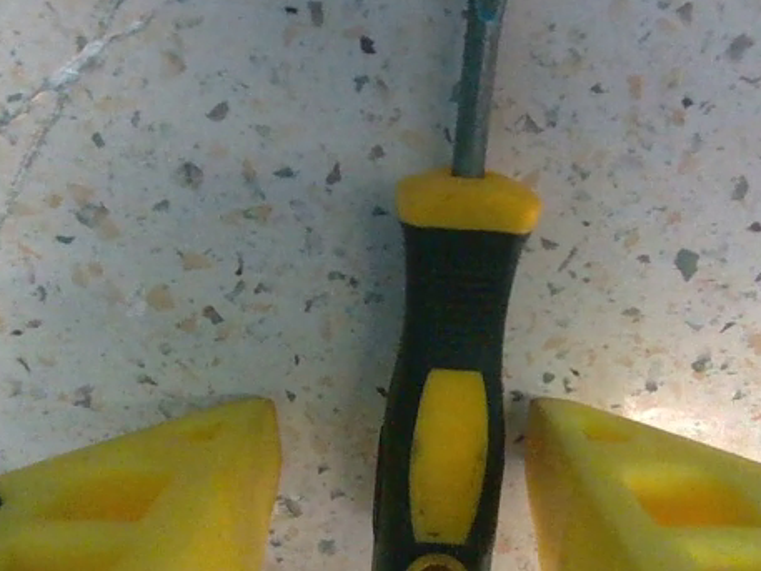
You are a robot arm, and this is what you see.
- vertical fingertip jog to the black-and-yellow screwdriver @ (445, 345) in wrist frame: 2.0 cm up
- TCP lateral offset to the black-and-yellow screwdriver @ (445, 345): 0.5 cm to the right
